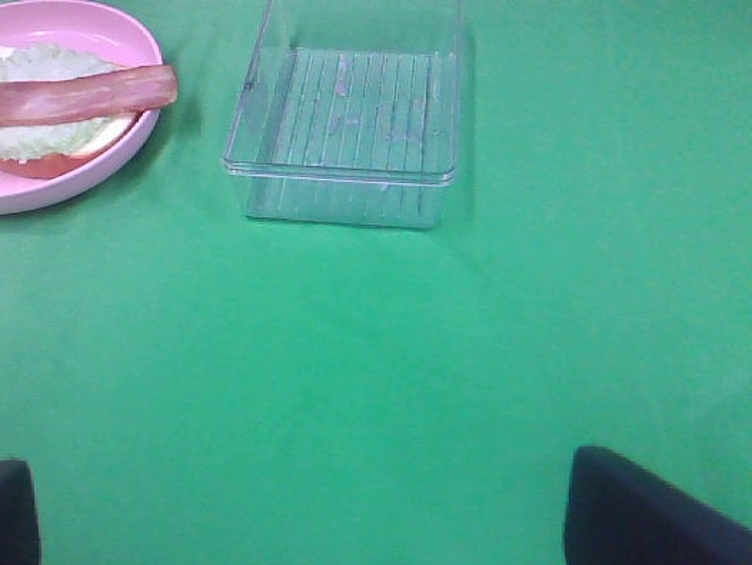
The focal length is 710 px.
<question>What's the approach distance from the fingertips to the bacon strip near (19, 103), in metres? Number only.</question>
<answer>0.357</answer>
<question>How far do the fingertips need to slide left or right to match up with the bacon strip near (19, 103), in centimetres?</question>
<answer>left 16.0</answer>
